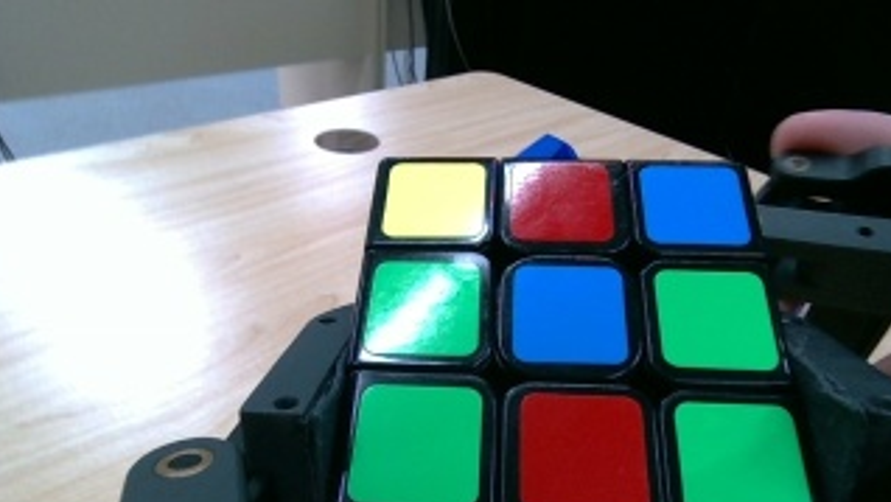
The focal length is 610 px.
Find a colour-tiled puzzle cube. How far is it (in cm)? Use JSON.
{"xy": [578, 458], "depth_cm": 8.1}
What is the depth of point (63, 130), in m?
1.349
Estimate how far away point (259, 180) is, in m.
0.404
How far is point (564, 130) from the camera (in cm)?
54.1
